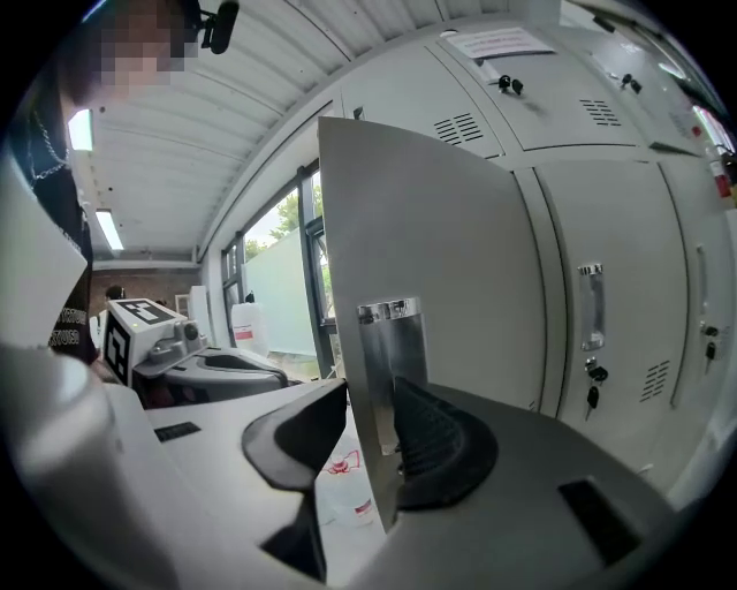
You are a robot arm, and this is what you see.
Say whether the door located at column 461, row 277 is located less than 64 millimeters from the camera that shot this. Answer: No.
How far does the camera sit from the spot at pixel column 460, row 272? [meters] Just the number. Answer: 0.117
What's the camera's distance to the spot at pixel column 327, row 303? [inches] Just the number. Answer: 56.7
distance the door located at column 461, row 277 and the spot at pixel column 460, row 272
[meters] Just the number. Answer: 0.003
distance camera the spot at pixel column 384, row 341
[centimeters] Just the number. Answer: 10.2
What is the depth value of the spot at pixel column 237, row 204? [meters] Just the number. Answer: 1.667
